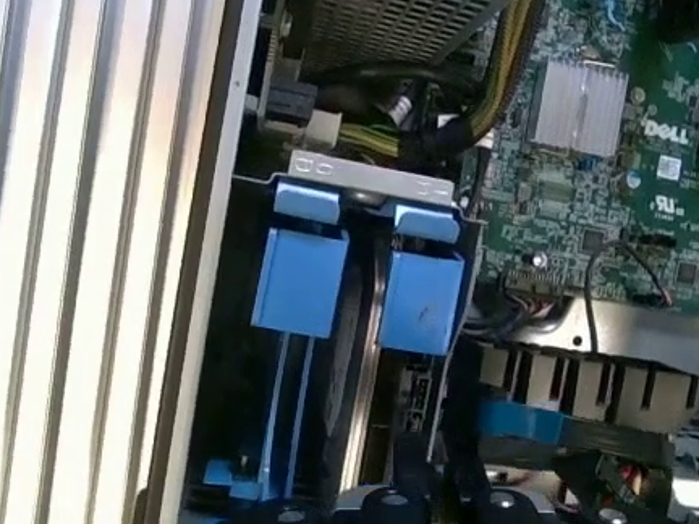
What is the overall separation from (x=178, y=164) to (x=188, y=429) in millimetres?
195

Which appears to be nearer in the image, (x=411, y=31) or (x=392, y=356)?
(x=392, y=356)

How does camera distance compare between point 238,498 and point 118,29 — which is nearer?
point 238,498

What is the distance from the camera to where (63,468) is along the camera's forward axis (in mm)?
328

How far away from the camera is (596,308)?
1.112ft

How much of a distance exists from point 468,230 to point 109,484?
0.25m

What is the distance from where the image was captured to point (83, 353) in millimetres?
323

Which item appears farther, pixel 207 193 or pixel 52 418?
pixel 52 418

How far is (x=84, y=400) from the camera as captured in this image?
1.069 feet

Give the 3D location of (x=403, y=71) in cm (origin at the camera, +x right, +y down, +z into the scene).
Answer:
(1.9, -6.7, 22.2)

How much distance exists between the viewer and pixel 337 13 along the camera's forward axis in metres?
0.21

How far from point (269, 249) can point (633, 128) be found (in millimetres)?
240

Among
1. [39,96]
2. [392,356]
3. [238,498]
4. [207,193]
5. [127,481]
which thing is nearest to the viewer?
[207,193]

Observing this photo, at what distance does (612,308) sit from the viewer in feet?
1.12

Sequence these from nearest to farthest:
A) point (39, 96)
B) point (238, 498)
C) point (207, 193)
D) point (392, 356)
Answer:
point (207, 193), point (392, 356), point (238, 498), point (39, 96)

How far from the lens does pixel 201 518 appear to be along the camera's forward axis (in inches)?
8.26

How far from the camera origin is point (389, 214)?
0.18 m

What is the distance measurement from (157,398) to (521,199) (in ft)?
0.69

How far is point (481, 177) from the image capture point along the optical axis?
0.851 feet

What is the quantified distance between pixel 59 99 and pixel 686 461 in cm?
33.5

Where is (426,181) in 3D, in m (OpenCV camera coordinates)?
(0.021, -0.022, 0.171)

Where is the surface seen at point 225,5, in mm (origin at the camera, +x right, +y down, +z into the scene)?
(-29, -60, 149)

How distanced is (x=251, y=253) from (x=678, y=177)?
25.8 cm
